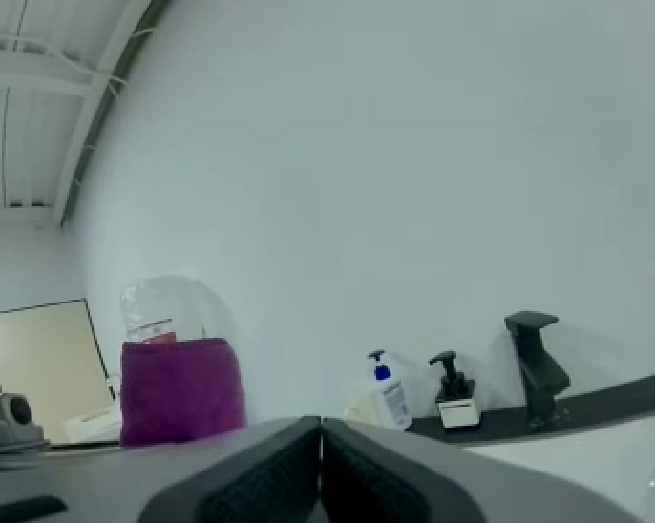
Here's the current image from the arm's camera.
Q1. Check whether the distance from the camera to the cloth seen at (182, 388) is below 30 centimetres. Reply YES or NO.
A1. YES

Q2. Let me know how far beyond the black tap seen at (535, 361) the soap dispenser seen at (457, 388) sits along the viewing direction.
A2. 12.0 centimetres

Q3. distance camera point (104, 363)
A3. 190.5 centimetres

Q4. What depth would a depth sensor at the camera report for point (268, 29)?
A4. 74.8 centimetres

